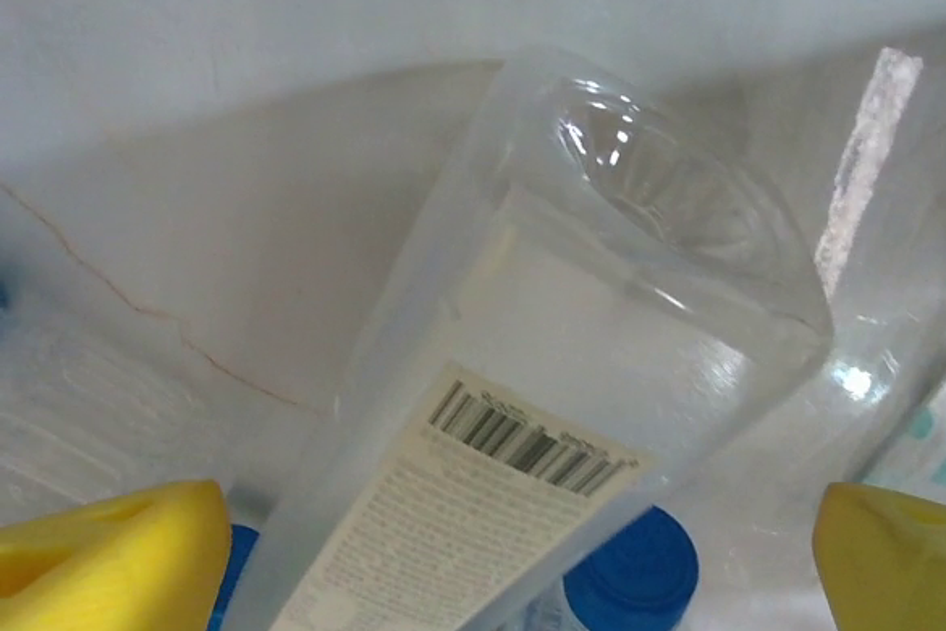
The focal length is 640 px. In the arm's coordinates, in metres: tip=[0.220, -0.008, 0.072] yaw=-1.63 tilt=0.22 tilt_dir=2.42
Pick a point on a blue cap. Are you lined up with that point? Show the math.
Blue cap: at (639, 570)
Going straight down, the gripper lands at: (526, 496)
Error right in the picture ≈ 0.025 m
Error up in the picture ≈ -0.063 m
Picture right, in the arm's axes = (cos(yaw), sin(yaw)) = (cos(-1.63), sin(-1.63)) = (-0.059, -0.998)
Picture up, in the arm's axes = (-sin(yaw), cos(yaw)) = (0.998, -0.059)
Move = error right × picture right + error up × picture up = 0.025 × (-0.059, -0.998) + (-0.063) × (0.998, -0.059) = (-0.064, -0.021) m
Target = tip + move = (0.220, -0.008) + (-0.064, -0.021) = (0.156, -0.029) m
Distance to move = √((-0.064)² + (-0.021)²) = 0.067 m
Lined up (within 0.02 m)? 0.067 ≥ 0.02, so no
